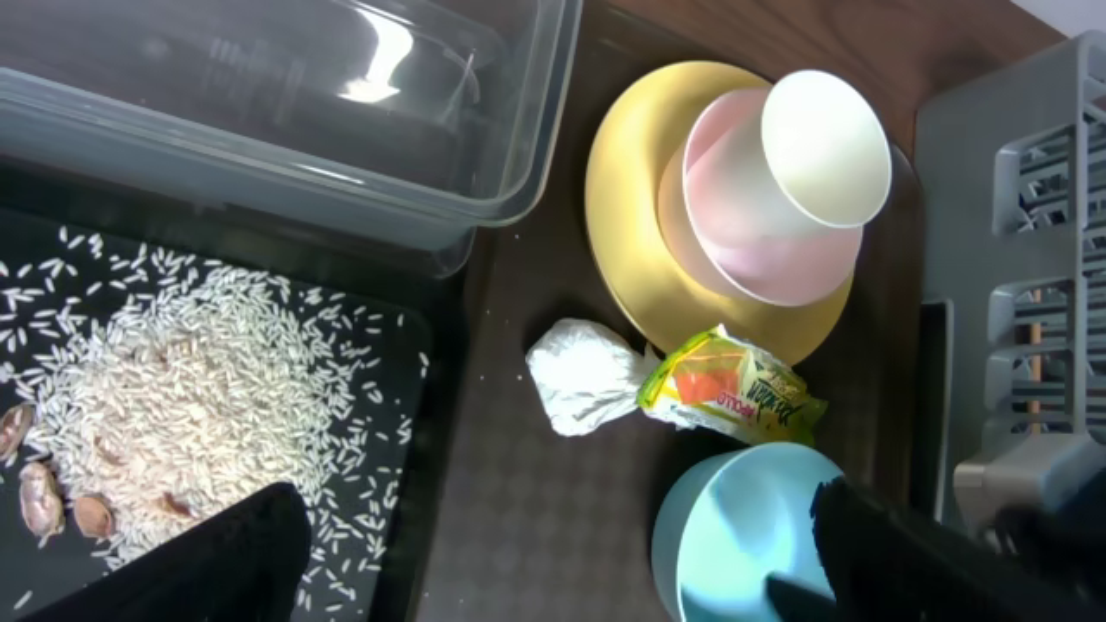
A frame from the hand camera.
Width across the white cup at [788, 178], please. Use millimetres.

93

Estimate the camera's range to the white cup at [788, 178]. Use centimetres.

25.1

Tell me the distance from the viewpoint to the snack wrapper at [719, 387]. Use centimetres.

28.6

